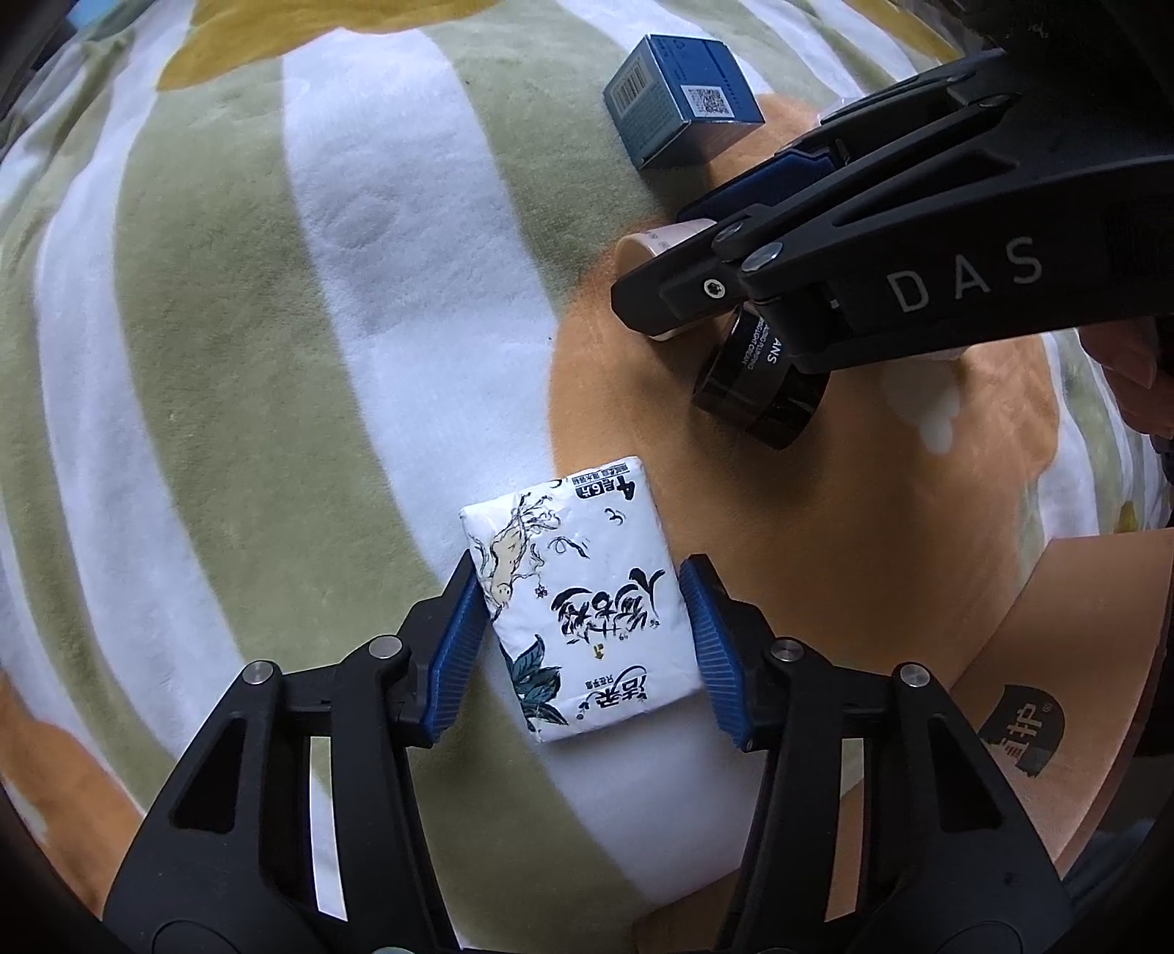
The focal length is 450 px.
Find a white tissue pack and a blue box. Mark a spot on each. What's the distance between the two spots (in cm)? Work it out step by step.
White tissue pack: at (572, 561), depth ≈ 9.9 cm
Blue box: at (679, 100), depth ≈ 10.2 cm
Difference in the image plane ≈ 13.0 cm
Depth difference = 10.2 - 9.9 = 0.3 cm
Distance = √(difference in the image plane² + depth difference²) = √(13.0² + 0.3²) = 13.0 cm
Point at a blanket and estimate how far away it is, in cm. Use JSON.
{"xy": [307, 249], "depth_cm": 11.0}
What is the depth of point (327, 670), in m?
0.068
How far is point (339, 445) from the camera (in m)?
0.114
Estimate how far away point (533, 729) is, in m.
0.089
